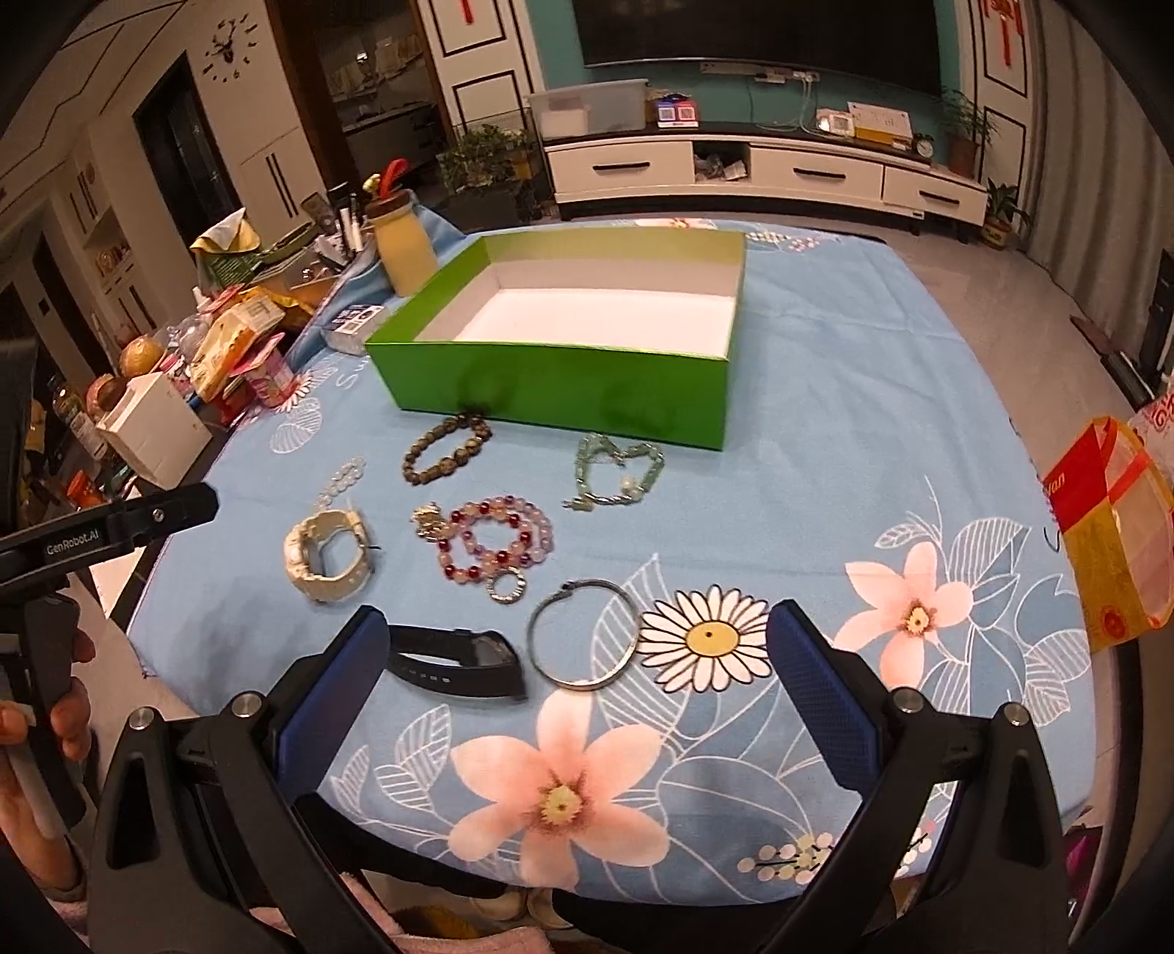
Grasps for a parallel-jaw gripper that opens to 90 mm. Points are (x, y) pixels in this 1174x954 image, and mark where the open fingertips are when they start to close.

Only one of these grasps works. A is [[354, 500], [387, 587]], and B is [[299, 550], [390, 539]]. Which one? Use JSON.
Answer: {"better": "B", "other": "slips"}

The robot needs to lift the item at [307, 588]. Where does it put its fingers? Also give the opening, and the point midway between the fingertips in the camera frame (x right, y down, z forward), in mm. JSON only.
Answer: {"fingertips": [[299, 607], [376, 513]], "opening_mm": 87, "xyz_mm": [-165, 56, 272]}

